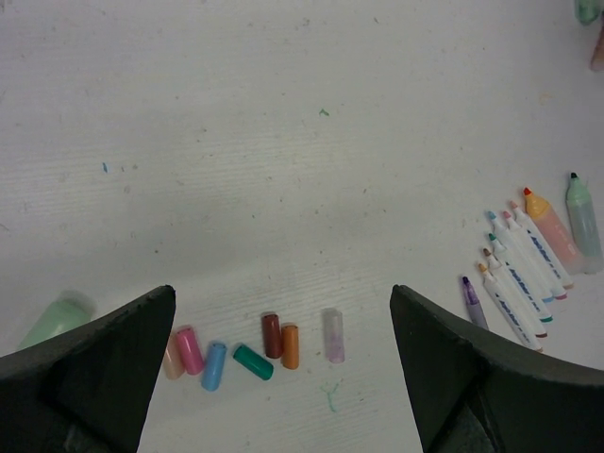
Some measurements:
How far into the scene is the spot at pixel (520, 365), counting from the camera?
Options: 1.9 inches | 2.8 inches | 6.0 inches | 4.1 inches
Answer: 2.8 inches
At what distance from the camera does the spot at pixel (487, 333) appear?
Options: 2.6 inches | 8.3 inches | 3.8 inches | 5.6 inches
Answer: 3.8 inches
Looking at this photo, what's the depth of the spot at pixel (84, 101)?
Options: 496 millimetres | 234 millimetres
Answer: 234 millimetres
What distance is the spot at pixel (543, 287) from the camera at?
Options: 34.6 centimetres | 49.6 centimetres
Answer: 34.6 centimetres
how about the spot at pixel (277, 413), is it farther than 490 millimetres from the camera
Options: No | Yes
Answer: No
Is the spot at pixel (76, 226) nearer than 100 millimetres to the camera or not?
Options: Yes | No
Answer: No
